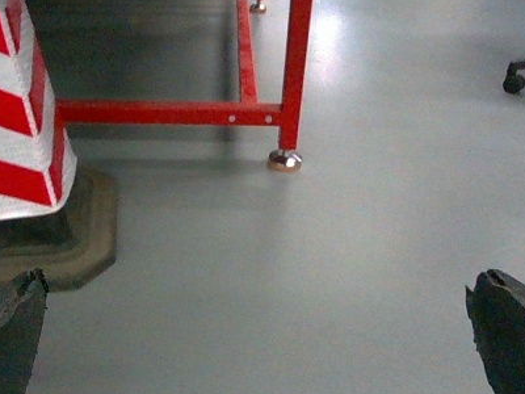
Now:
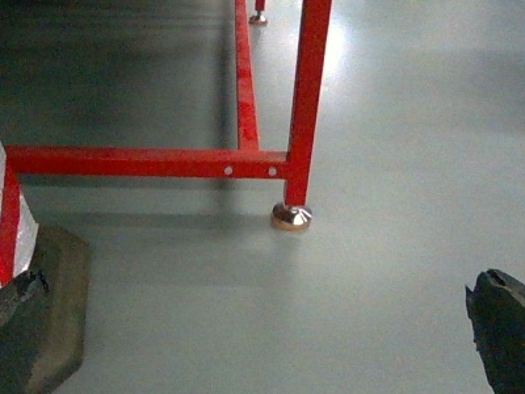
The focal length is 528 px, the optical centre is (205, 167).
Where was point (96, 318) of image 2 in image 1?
[125, 231]
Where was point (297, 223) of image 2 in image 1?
[289, 165]
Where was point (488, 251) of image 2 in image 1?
[455, 189]
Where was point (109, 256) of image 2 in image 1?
[133, 189]
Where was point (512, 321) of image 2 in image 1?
on the gripper
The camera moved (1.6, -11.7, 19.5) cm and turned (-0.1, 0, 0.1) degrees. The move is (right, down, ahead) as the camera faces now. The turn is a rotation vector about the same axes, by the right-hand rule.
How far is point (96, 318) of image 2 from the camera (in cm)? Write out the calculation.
In image 1: (125, 231)
Lens distortion: small
Without the rotation = (125, 231) rotated by (0.1, 0, -0.1) degrees = (125, 230)
Shift in y = 230 - 318 = -88 px
Pixels from centre = 230 - 167 = 63 px
Depth = (focal length * move down - pixels from centre * move ahead) / shift = (528 * (-11.7) - 63 * 19.5) / (-88) = (-6177.6 - 1228.5) / (-88) = -7406.1 / (-88) = 84.2 cm
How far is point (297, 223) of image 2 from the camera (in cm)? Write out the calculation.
In image 1: (289, 165)
Lens distortion: small
Without the rotation = (289, 165) rotated by (0.1, 0, -0.1) degrees = (289, 164)
Shift in y = 164 - 223 = -59 px
Pixels from centre = 164 - 167 = -3 px
Depth = (focal length * move down - pixels from centre * move ahead) / shift = (528 * (-11.7) - (-3) * 19.5) / (-59) = (-6177.6 - (-58.5)) / (-59) = -6119.1 / (-59) = 103.7 cm
